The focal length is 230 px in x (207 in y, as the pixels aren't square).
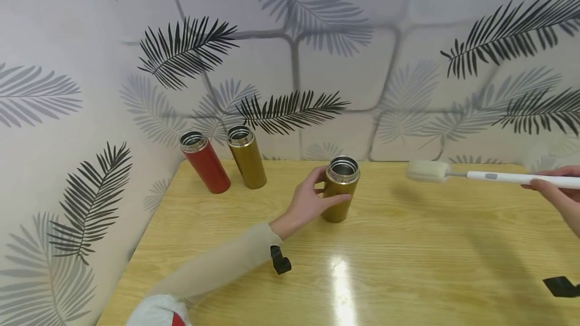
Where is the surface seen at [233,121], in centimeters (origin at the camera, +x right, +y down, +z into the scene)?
(-14.5, -12.3, 61.4)

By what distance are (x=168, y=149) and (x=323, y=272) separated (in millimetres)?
557

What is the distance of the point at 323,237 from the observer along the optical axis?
21.27 inches

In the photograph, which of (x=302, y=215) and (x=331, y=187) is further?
(x=331, y=187)

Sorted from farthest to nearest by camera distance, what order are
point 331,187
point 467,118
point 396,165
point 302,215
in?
1. point 396,165
2. point 467,118
3. point 331,187
4. point 302,215

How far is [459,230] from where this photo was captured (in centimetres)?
52.6

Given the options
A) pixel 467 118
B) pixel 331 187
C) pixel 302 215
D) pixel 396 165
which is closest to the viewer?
pixel 302 215

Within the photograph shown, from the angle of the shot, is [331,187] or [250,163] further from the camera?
[250,163]

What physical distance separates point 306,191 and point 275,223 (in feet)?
0.283

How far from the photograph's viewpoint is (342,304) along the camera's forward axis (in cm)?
45.2

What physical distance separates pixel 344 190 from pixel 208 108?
0.393 meters

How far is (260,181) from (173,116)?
29.6 cm

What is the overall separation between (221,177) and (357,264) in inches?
15.83

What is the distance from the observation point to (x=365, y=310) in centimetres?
44.3

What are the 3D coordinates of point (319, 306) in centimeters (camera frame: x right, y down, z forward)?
(5.9, 31.1, 45.8)

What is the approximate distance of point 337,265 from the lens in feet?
1.613

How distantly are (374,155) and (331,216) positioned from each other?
0.824 feet

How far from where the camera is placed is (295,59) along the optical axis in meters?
0.467

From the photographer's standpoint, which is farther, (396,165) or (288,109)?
(396,165)

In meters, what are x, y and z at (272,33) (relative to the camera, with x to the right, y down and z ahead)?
(-0.029, -0.261, 0.424)

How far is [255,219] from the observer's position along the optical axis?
1.932 ft

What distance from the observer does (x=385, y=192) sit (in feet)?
2.011

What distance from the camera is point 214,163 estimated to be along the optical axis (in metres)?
0.583
